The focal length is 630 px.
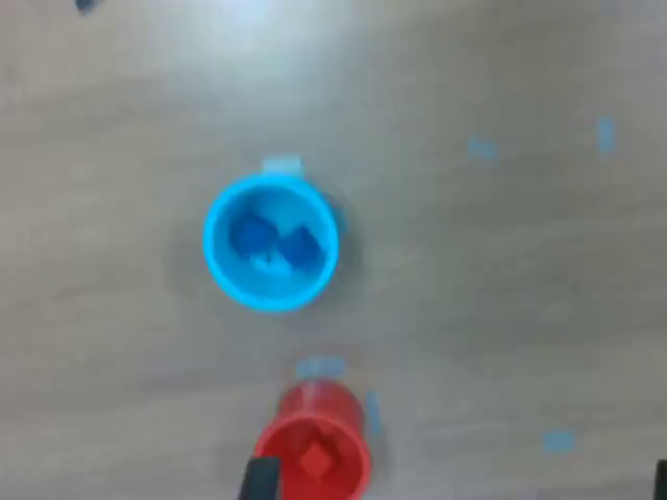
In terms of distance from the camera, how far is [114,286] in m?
0.56

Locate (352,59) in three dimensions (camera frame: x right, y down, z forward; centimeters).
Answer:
(1.6, -14.8, 49.2)

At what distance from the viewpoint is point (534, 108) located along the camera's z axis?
0.49 m

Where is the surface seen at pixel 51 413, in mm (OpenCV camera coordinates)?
(-261, 150, 599)

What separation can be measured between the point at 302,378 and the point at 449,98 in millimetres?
272

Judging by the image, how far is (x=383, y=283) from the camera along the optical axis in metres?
0.54

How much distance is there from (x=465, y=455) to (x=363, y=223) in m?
0.23

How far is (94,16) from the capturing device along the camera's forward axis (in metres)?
0.50

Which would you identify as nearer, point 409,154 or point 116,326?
point 409,154

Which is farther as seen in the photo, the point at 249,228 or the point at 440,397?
the point at 440,397

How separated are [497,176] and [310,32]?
0.606ft

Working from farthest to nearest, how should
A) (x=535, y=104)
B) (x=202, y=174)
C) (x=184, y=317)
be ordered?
(x=184, y=317) > (x=202, y=174) > (x=535, y=104)

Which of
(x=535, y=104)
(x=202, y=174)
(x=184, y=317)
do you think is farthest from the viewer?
(x=184, y=317)

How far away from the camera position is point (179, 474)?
0.61 metres

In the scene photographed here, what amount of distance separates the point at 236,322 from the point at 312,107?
197mm

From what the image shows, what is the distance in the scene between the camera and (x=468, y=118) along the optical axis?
499mm

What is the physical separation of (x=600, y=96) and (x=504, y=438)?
0.988 ft

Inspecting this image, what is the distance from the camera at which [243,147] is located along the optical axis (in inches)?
20.37

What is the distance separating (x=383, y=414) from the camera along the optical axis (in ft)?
1.89

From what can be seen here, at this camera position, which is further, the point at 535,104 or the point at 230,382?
the point at 230,382

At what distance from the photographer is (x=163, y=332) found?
568 millimetres

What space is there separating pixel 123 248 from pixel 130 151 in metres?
0.08

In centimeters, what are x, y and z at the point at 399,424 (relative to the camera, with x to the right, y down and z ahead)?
(6.1, 15.6, 57.7)
